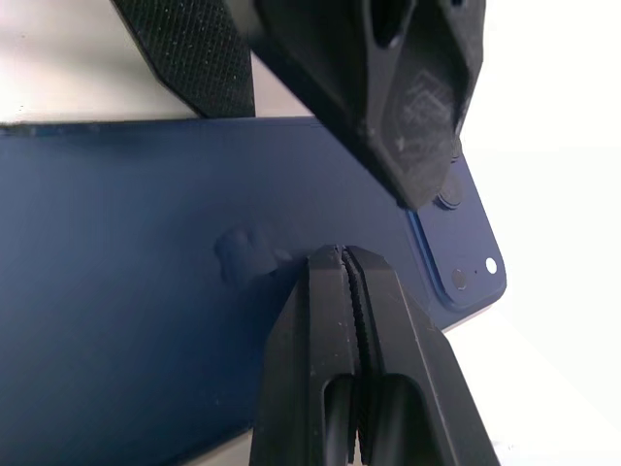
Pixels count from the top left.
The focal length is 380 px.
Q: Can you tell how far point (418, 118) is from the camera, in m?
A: 0.060 meters
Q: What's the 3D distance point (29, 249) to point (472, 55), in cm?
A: 8.7 centimeters
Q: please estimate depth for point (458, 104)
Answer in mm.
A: 64 millimeters
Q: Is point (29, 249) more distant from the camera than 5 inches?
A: No
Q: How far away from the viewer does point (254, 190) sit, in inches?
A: 3.8 inches
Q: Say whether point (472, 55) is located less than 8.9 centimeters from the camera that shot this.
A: Yes
